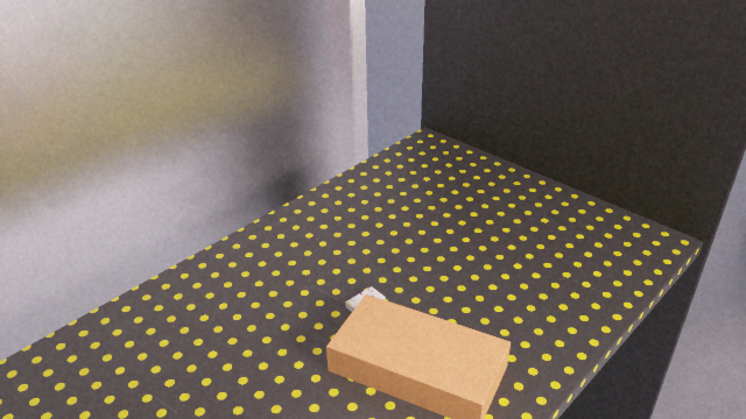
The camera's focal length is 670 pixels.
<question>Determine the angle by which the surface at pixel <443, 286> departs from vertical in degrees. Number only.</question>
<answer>90</answer>
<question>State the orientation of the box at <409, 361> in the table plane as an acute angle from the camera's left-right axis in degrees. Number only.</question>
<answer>27</answer>
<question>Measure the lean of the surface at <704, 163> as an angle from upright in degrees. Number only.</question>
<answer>0</answer>
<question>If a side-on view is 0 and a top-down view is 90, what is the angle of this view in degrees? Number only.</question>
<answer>35</answer>
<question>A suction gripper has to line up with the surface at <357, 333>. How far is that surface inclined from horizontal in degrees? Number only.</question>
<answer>0</answer>
